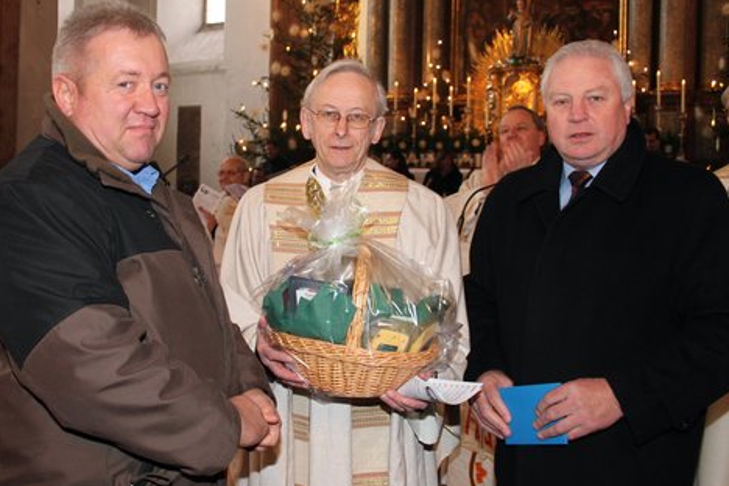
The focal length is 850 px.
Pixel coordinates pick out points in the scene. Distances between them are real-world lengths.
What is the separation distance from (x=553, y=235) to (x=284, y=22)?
46.0ft

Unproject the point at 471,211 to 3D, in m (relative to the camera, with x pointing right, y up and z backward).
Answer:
(0.64, 0.19, -5.17)

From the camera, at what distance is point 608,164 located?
99.4 inches

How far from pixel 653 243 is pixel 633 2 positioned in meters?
12.0

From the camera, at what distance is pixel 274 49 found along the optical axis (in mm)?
15673

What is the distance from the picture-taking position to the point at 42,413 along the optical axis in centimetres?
179

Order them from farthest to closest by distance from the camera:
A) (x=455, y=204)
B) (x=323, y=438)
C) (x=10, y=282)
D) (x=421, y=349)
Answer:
(x=455, y=204)
(x=323, y=438)
(x=421, y=349)
(x=10, y=282)

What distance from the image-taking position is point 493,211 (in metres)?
2.83

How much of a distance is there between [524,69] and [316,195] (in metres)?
10.8

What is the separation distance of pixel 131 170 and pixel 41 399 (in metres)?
0.65

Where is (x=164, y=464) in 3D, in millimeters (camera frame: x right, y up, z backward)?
(-428, -475, -1815)

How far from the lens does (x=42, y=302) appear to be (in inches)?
64.6

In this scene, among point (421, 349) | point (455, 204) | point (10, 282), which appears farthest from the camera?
point (455, 204)

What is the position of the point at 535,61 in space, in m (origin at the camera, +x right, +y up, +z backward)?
(2.61, 2.78, -13.11)

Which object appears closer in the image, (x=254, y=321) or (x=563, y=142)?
(x=563, y=142)

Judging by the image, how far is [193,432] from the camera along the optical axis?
1.72 m

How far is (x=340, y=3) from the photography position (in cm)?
1547

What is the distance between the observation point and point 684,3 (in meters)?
12.7

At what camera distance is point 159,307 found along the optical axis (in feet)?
6.17

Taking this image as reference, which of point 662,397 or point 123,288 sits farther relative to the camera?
point 662,397

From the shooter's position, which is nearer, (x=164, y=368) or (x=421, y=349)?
(x=164, y=368)

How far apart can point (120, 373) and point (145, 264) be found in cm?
31

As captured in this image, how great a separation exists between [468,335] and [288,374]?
2.17 feet
